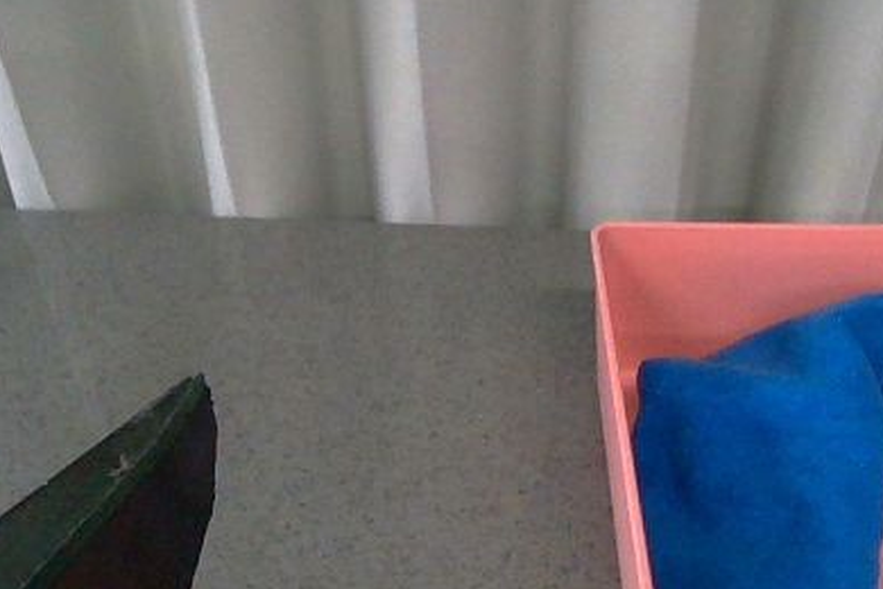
**What planar nudge makes the fingers point straight at the blue towel at (770, 499)?
A) left 11 cm, up 23 cm
B) right 11 cm, down 23 cm
C) left 11 cm, down 23 cm
D) right 11 cm, up 23 cm**
B

**gripper pushed 10 cm where it points... still short of the blue towel at (770, 499)?
A) No
B) Yes**
B

